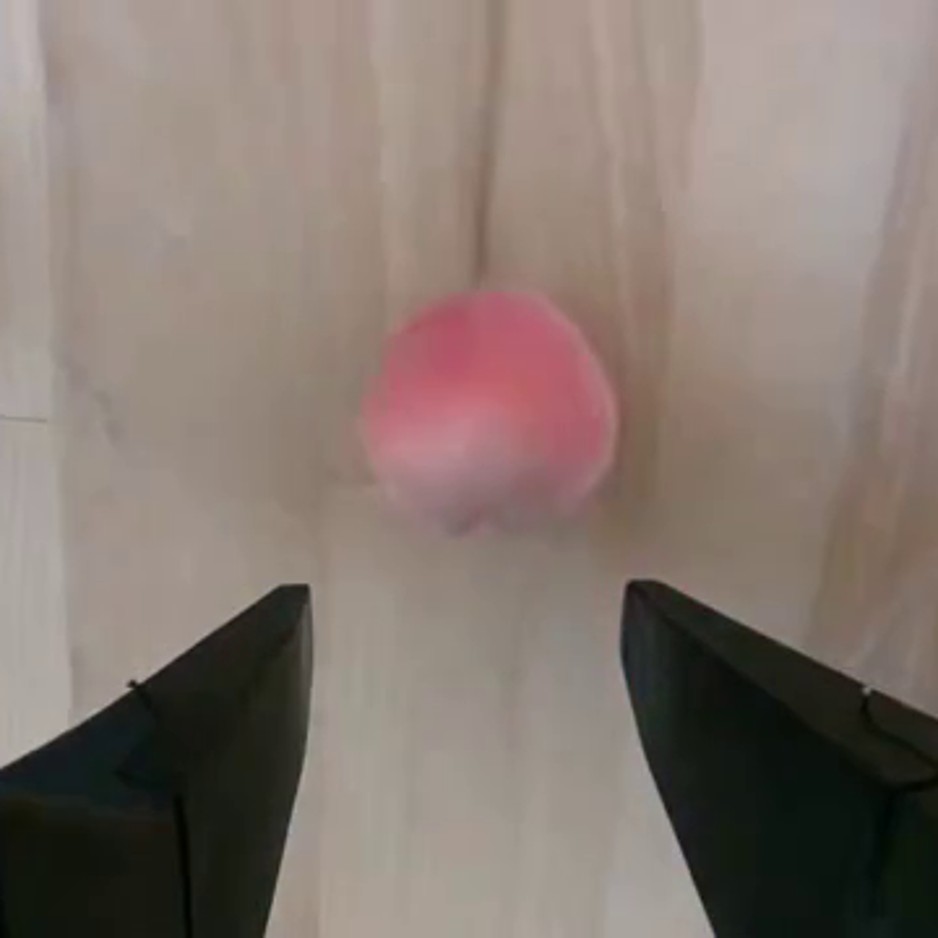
> I need to point straight at the pink fruit. How much left/right, how much up/down, in centimeters? Use signs: + is right and down.
(0.2, -2.8)
